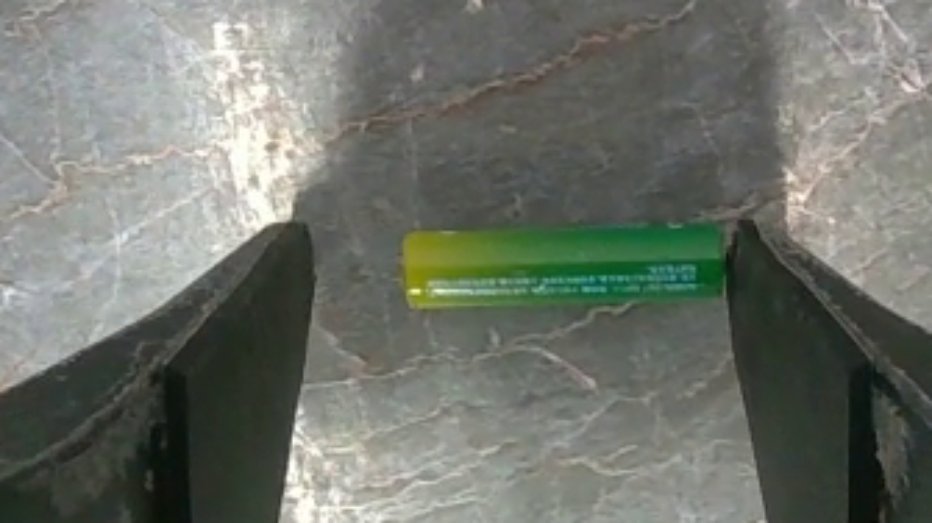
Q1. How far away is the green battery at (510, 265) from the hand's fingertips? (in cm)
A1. 0.2 cm.

